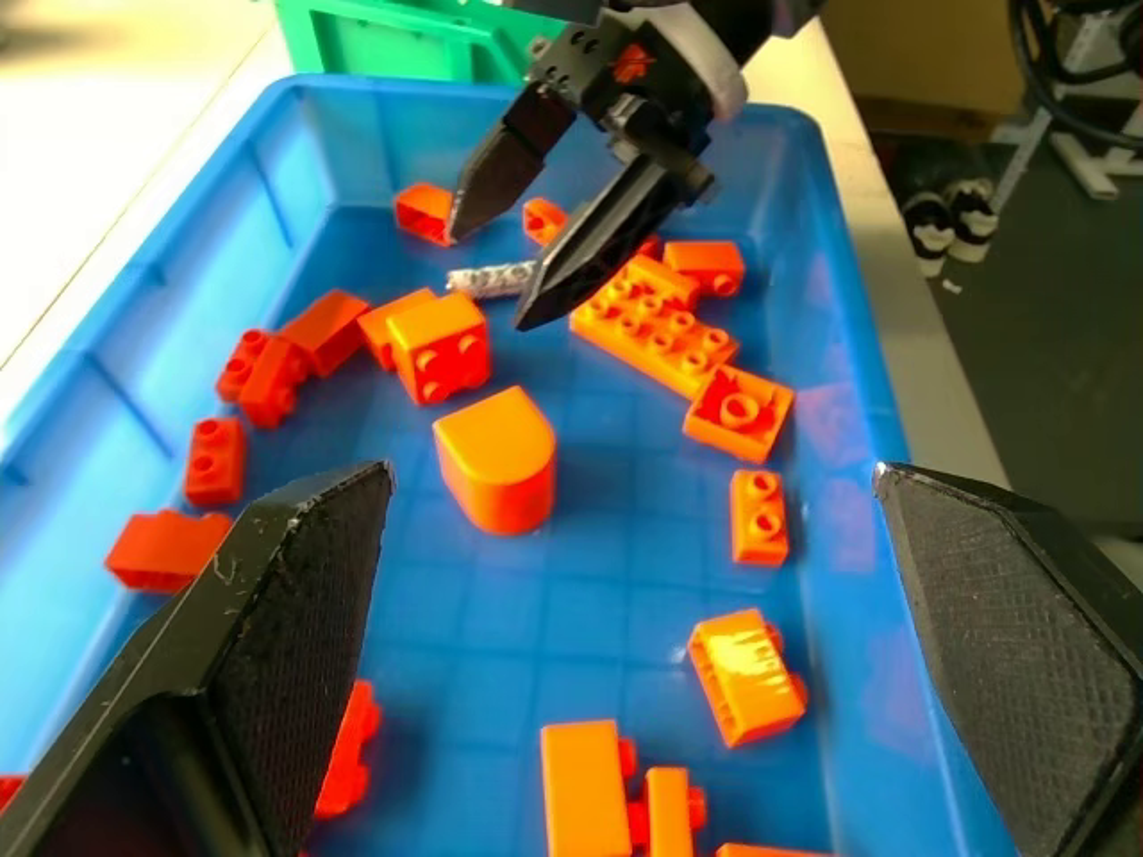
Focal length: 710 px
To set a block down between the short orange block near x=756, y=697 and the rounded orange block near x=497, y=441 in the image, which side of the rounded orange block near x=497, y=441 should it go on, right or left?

Right

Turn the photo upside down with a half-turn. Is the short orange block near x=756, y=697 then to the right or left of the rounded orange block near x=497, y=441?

Left

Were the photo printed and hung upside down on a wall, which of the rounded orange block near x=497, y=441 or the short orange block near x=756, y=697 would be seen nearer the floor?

The rounded orange block

